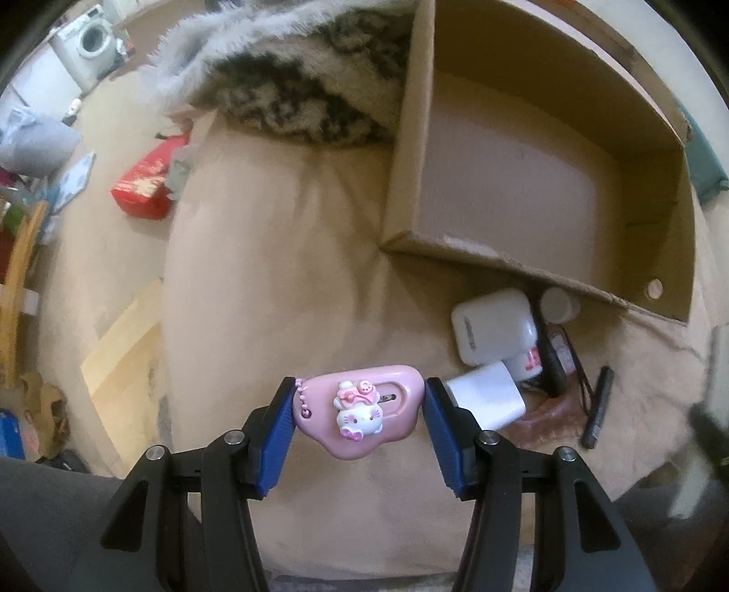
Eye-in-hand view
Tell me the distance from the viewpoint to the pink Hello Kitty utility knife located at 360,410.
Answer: 9.7 centimetres.
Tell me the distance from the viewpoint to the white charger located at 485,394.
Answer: 14.8 centimetres.
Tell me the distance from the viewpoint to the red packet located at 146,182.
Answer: 56.1 centimetres.
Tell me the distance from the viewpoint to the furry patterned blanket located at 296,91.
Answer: 16.0 centimetres.
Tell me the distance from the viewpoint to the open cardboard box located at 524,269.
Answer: 10.3 centimetres.
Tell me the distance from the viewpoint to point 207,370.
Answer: 16.0 centimetres.
